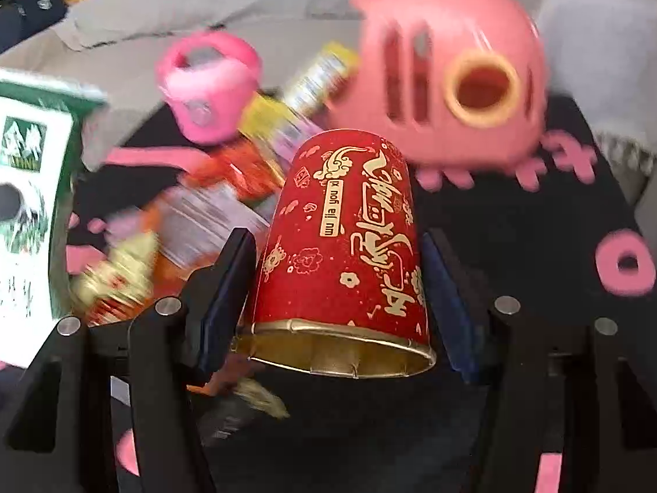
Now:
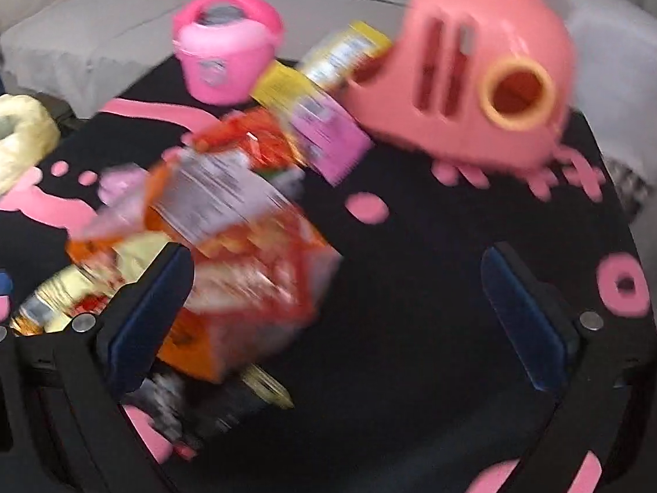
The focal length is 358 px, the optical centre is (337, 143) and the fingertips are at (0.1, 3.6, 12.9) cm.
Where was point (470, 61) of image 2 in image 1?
[430, 66]
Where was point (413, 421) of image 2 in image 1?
[406, 424]
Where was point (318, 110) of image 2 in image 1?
[297, 134]
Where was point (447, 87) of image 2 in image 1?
[414, 94]
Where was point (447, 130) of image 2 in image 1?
[422, 136]
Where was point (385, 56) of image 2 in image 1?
[352, 73]
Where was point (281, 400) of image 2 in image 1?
[274, 410]
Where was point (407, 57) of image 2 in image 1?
[370, 71]
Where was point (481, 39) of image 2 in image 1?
[437, 42]
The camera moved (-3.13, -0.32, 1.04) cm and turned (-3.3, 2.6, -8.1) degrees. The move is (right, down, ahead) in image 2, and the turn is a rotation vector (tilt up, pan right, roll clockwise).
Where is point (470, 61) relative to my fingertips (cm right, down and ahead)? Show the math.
Match in image 1: (430, 66)
Lens distortion: too large to triangulate
Estimated depth: about 24.3 cm
Right of the camera: about 9.7 cm
Down from the camera: about -6.0 cm
Offset = (right, down, depth) - fingertips = (9.7, -6.0, 24.3) - (0.1, 3.6, 12.9) = (9.6, -9.6, 11.4) cm
Between the fingers? no
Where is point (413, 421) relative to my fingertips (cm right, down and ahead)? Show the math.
Match in image 1: (406, 424)
Lens distortion: too large to triangulate
Estimated depth: about 14.3 cm
Right of the camera: about 4.0 cm
Down from the camera: about 14.6 cm
Offset = (right, down, depth) - fingertips = (4.0, 14.6, 14.3) - (0.1, 3.6, 12.9) = (3.9, 11.0, 1.4) cm
Between the fingers? no
